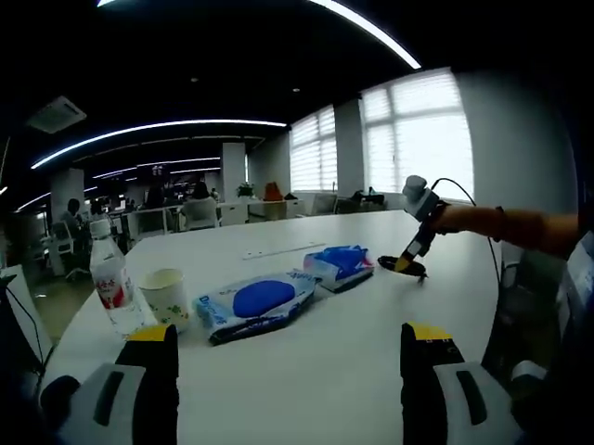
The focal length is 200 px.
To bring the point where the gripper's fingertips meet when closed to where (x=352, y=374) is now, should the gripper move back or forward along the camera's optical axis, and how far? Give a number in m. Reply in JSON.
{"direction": "forward", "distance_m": 0.044}

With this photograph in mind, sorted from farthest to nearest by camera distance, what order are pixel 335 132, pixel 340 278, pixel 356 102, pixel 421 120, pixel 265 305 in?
pixel 335 132, pixel 356 102, pixel 421 120, pixel 340 278, pixel 265 305

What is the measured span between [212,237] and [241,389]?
79.2 cm

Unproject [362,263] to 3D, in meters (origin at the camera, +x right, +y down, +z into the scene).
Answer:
(0.146, 0.062, 0.400)

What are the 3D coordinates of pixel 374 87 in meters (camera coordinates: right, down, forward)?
(1.358, -2.488, 2.406)

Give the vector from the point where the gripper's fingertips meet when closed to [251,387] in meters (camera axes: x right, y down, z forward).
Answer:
(-0.041, 0.109, 0.032)

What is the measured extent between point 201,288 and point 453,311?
1.605ft

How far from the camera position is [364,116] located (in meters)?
2.790

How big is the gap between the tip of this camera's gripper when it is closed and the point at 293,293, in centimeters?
20.3

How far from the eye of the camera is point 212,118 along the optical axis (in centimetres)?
364.0

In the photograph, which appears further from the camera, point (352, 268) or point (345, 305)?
point (352, 268)

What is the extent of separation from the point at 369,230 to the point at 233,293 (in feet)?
2.498

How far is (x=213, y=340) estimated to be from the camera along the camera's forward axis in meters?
0.225

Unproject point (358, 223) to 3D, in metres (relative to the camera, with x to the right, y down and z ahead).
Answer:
(0.372, -0.063, 1.088)

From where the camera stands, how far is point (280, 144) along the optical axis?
5093mm

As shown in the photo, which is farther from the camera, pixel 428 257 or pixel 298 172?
pixel 298 172

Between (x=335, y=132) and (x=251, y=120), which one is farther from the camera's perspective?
(x=251, y=120)

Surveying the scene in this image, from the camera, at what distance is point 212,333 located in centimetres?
22.1

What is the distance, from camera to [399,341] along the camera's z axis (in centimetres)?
20.6

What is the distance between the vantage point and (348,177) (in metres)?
3.323

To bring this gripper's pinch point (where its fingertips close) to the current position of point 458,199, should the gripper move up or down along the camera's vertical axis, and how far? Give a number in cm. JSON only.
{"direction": "up", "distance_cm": 45.9}

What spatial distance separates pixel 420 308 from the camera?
0.268m

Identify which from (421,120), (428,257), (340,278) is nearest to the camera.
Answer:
(340,278)

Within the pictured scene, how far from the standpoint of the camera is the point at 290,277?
38.0cm

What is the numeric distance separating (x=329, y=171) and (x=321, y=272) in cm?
368.1

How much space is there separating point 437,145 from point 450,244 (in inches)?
79.92

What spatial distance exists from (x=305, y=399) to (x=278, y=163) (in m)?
5.579
